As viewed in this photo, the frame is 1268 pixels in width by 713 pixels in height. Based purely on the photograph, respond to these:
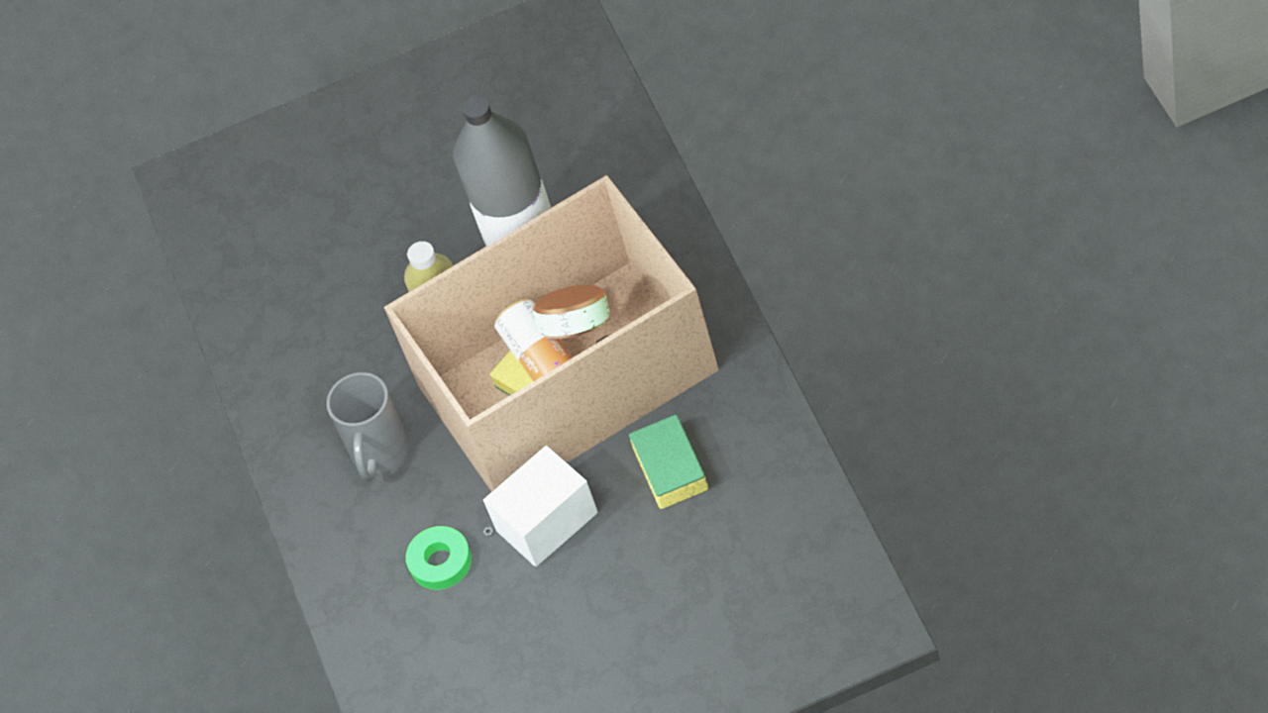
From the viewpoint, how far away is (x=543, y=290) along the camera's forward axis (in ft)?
12.230

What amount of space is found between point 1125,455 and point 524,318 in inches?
41.57

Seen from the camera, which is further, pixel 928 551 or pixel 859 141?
pixel 859 141

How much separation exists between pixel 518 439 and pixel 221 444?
1115 millimetres

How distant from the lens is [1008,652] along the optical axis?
4.168m

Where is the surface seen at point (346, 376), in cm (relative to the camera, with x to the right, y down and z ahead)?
(-33.2, 2.3, 363.4)

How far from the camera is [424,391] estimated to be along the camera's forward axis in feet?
12.178

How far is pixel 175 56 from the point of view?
4.992 m

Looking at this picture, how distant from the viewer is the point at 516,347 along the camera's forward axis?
363.1 cm

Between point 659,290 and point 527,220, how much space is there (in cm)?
17.7

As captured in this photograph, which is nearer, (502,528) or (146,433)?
(502,528)

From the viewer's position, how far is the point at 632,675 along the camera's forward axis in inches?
136.98

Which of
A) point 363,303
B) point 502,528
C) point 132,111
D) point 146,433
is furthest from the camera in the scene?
point 132,111

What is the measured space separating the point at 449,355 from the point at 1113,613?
1.026m

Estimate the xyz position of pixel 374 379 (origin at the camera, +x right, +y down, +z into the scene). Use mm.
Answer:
(-299, 27, 3630)

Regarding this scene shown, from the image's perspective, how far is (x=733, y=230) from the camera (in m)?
4.619

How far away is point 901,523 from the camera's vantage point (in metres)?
4.303
